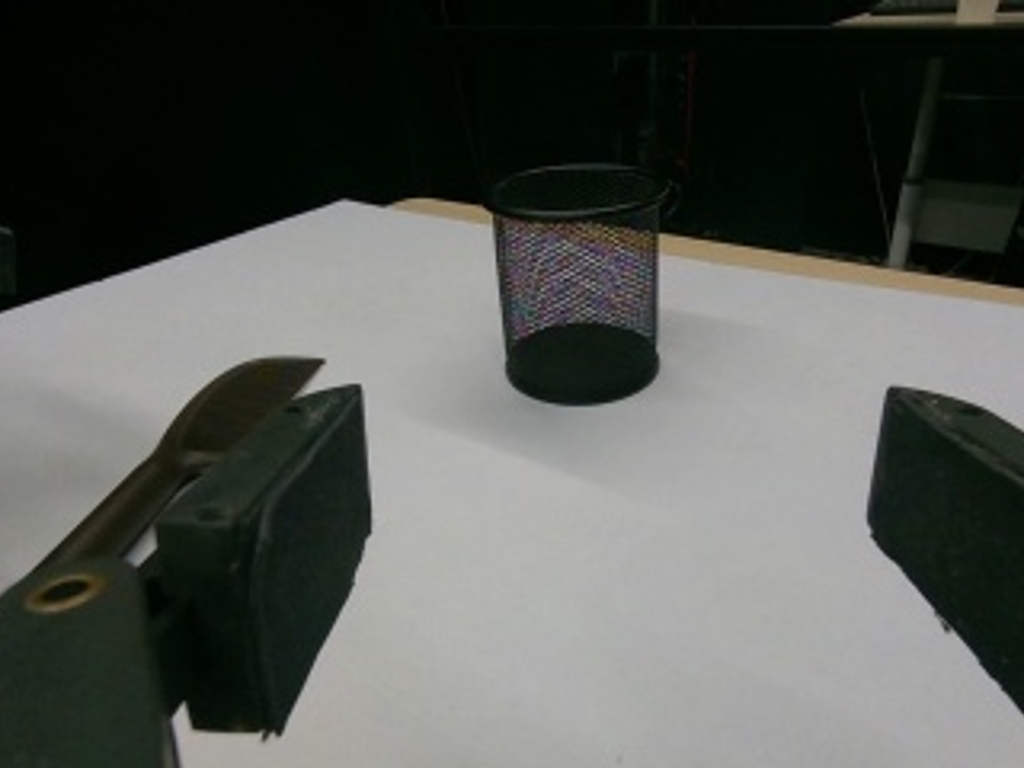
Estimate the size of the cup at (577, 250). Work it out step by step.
Physical size ~ 12.2 cm
Endpoints: (577, 168), (577, 404)
Size in the image = 404 - 168 = 236 px
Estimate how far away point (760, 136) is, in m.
1.856
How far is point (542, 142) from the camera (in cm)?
170.9
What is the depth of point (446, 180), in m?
1.619
